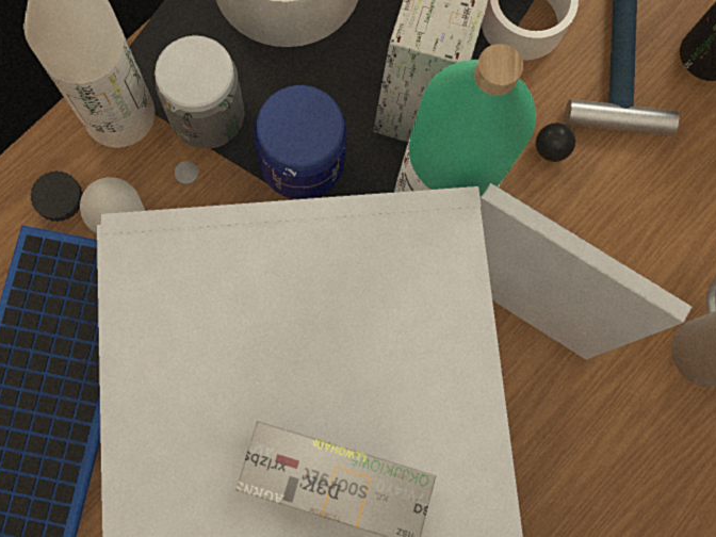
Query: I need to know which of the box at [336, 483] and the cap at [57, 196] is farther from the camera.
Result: the cap
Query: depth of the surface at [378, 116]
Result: 837 mm
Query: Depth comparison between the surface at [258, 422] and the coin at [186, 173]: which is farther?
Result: the coin at [186, 173]
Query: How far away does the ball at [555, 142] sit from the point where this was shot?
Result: 848 mm
